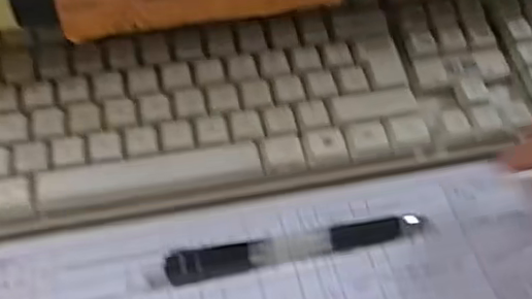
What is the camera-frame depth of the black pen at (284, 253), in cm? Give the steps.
Opposite edges: (144, 276), (427, 220)
True span across the view ≈ 14.7 cm
Span in the image = √((427 - 144)² + (276 - 220)²) = 288 px
Focal length ≈ 660 px
Depth = focal length · true span / span in the image = 660 · 14.7 / 288 = 33.7 cm
